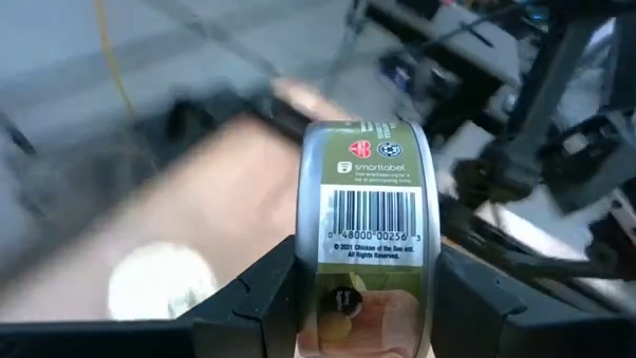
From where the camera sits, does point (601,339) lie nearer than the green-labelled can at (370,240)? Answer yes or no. Yes.
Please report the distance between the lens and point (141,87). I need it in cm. About 171.1 centimetres.
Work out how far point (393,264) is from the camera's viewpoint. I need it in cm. About 8.2 centimetres.
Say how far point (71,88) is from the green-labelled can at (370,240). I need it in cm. About 185.9 centimetres.
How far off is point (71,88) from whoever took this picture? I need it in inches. About 59.9 inches.
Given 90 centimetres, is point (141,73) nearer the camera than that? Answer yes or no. No.
